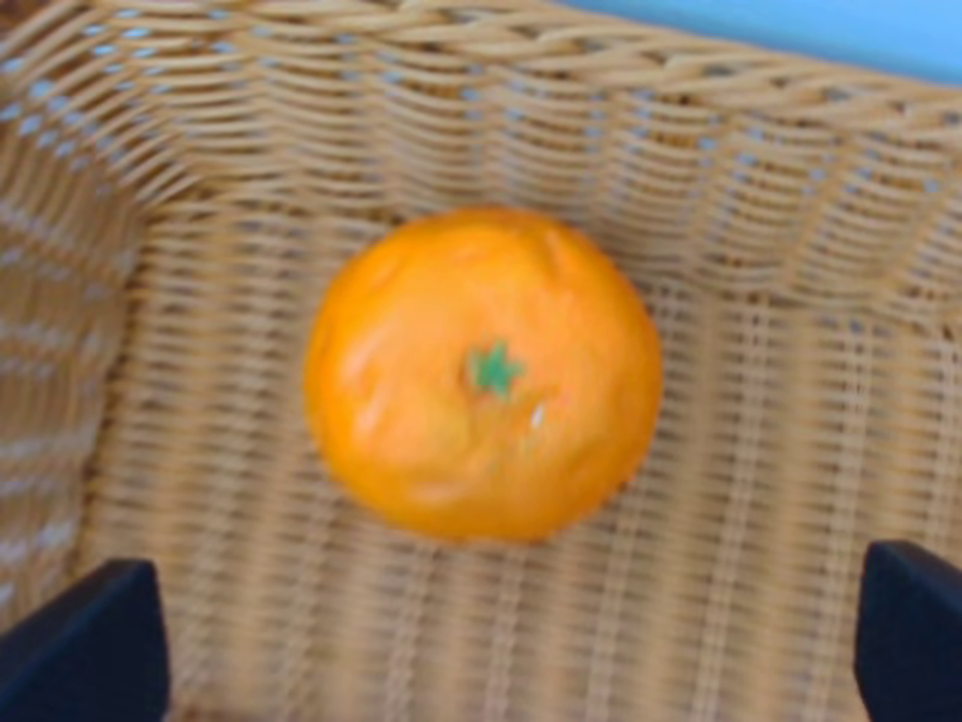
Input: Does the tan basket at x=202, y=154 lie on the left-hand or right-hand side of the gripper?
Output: Left.
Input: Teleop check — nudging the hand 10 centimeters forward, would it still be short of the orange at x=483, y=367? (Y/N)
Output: N.
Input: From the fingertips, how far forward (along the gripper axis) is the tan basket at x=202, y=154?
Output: 129 millimeters.
